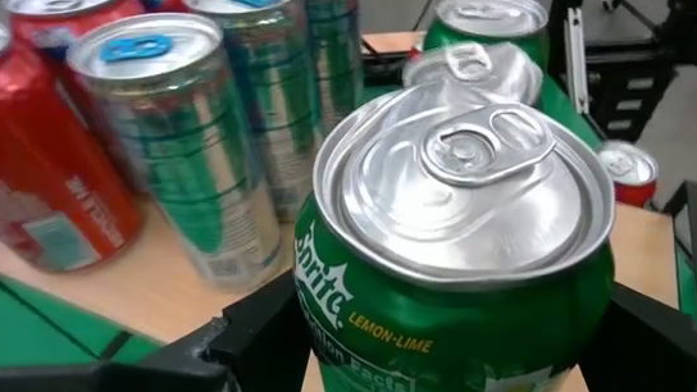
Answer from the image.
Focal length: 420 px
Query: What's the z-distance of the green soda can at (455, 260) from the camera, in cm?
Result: about 6.4 cm
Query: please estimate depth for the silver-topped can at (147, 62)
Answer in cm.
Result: about 14.6 cm
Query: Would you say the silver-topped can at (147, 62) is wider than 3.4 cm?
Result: yes
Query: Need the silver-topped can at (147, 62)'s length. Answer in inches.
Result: about 5.2 in
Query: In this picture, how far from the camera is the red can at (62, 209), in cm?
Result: about 20.5 cm
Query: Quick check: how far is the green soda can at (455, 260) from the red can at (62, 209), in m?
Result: about 0.227 m
